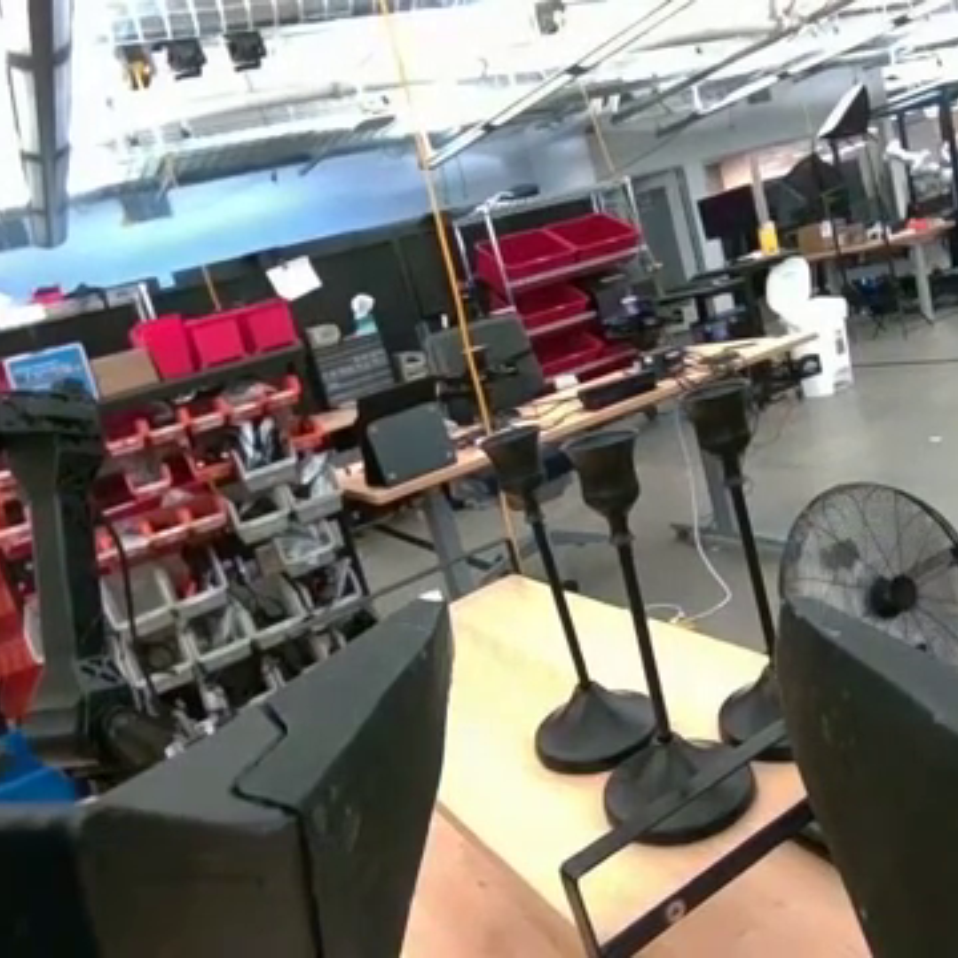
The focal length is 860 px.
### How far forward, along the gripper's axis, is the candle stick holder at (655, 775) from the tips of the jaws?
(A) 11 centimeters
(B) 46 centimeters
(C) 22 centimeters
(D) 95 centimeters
(C) 22 centimeters

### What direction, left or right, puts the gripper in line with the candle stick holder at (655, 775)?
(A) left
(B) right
(B) right

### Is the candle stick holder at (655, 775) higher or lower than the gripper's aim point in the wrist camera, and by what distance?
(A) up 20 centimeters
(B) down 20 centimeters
(B) down 20 centimeters

